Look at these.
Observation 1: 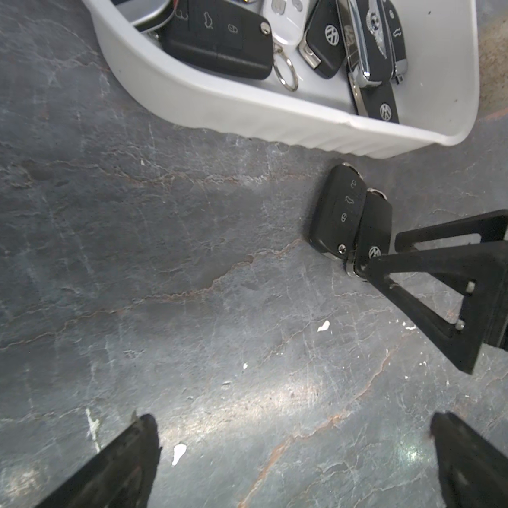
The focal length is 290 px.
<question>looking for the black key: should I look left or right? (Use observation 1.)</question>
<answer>Right</answer>
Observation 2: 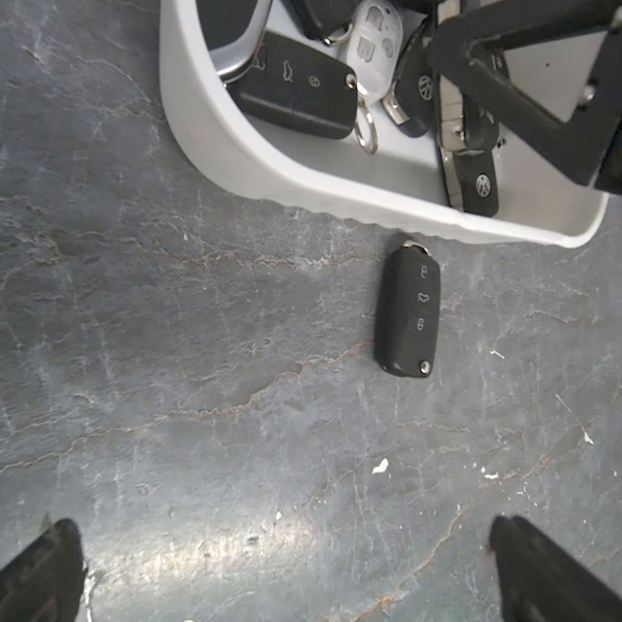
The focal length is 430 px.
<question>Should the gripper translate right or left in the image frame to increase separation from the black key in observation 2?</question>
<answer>Left</answer>
